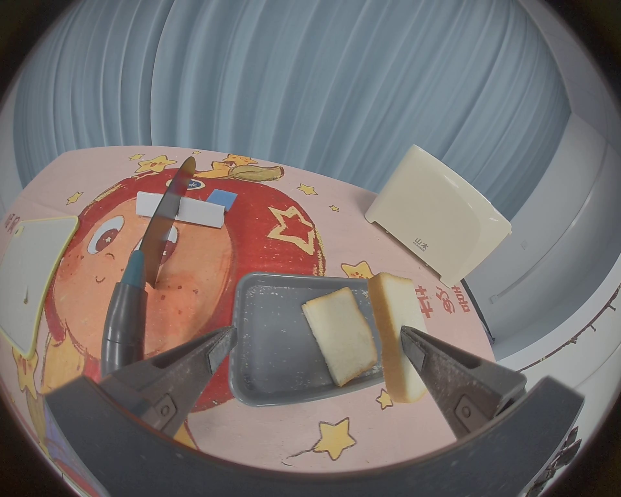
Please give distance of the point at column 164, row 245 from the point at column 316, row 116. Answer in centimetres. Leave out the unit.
82.0

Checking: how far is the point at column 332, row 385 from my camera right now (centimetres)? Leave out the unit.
11.1

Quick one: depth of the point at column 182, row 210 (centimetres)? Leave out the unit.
16.4

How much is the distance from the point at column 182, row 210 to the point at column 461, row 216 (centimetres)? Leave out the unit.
38.4

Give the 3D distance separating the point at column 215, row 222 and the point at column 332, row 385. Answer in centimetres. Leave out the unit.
20.1

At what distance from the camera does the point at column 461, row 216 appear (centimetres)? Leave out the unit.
20.7

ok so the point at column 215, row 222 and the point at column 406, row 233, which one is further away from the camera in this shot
point at column 406, row 233

